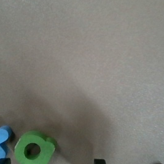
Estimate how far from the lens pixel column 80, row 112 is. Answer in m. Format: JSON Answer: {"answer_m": 0.157}
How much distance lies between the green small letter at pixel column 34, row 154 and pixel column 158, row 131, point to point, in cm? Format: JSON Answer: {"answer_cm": 8.5}
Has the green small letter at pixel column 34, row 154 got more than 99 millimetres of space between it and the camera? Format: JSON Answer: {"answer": true}
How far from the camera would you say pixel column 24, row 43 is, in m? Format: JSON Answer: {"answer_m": 0.148}
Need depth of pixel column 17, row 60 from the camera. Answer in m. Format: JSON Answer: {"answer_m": 0.149}
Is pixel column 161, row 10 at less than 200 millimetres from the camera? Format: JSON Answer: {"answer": true}
